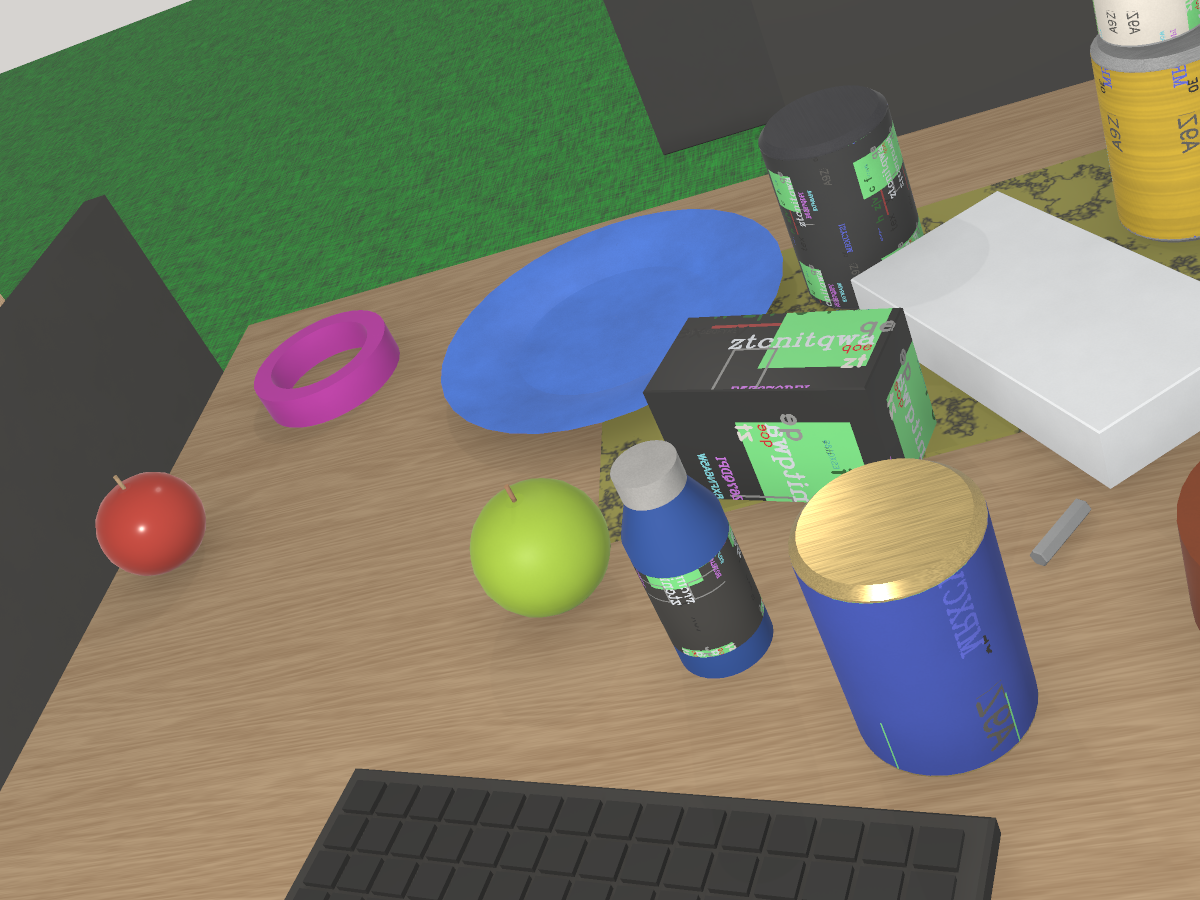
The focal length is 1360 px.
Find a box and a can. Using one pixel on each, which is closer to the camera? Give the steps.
Box: at (790, 399), depth ≈ 63.9 cm
Can: at (839, 187), depth ≈ 74.3 cm
Compare the depths: 63.9 < 74.3
Closer: box
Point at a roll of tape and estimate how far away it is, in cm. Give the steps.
Position in the image: (339, 385)
Edges: (264, 405), (390, 333)
Span in the image = √((390 - 264)² + (405 - 333)²) = 145 px
Physical span ≈ 10.0 cm
Distance from the camera = focal length × physical span / span in the image = 1360 × 10.0 / 145 = 93.8 cm
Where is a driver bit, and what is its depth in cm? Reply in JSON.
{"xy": [1060, 532], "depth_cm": 60.0}
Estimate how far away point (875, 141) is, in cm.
73.6
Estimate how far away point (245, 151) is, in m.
3.733
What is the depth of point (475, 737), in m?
0.650
